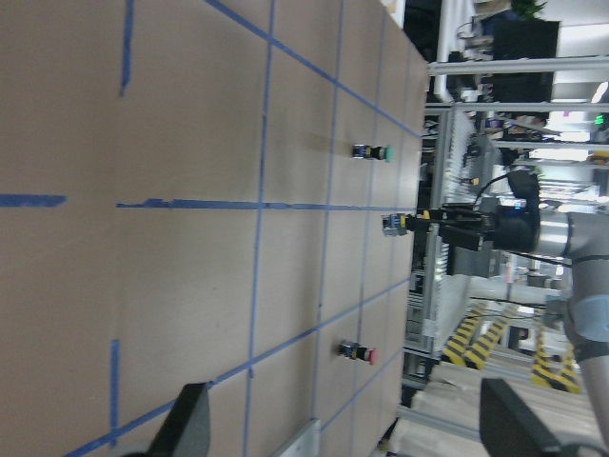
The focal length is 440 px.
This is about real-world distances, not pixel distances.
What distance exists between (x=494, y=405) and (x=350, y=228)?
0.86m

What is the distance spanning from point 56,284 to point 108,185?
101 millimetres

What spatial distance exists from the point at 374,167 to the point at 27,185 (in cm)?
83.8

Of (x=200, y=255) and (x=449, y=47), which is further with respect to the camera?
(x=449, y=47)

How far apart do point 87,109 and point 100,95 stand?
1.9 centimetres

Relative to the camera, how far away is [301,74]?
0.72 metres

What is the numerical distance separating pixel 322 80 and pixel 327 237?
298mm

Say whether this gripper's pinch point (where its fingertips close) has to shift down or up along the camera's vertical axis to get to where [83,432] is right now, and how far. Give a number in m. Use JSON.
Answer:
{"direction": "down", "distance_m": 0.138}

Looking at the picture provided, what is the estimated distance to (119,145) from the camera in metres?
0.42

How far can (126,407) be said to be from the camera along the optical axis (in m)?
0.47

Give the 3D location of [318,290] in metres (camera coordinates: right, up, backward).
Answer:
(0.022, -0.121, -0.876)

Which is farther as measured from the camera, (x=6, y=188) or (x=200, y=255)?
(x=200, y=255)

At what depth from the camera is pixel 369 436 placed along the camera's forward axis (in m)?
1.30

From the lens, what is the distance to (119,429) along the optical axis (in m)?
0.46

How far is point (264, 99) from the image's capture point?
63.1 cm

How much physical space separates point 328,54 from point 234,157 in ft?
1.08

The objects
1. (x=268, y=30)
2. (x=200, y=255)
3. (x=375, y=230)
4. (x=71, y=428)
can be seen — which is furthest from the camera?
(x=375, y=230)

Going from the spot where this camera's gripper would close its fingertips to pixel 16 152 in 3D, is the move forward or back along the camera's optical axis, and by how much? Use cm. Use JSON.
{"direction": "forward", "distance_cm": 18.1}

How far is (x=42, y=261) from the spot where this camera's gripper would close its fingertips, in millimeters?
317

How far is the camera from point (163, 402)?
0.52 metres

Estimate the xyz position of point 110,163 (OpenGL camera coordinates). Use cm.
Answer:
(-18.6, 6.4, -41.9)

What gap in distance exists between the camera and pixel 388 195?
3.991ft

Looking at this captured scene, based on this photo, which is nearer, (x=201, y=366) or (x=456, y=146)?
(x=201, y=366)

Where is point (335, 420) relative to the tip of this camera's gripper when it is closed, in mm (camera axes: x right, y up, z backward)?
(54, -392, -883)

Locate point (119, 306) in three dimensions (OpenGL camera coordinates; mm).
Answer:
(-190, -77, -448)

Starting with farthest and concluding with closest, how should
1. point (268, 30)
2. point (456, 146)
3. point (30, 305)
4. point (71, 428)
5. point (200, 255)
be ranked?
point (456, 146) > point (268, 30) > point (200, 255) > point (71, 428) > point (30, 305)

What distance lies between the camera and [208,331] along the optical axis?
580 millimetres
